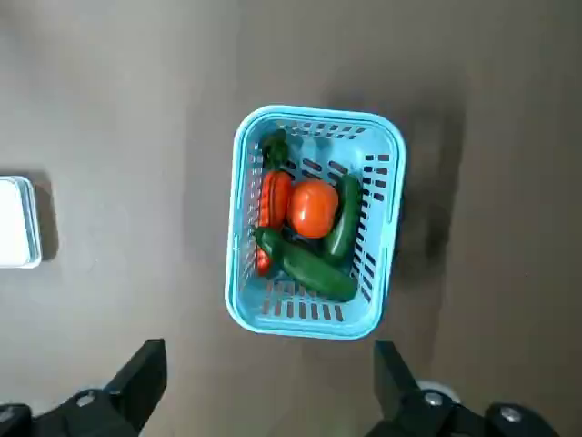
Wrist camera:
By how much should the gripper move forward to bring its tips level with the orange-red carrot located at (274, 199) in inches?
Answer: 14.9
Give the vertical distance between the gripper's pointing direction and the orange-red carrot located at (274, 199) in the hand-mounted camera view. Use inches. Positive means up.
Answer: 1.6
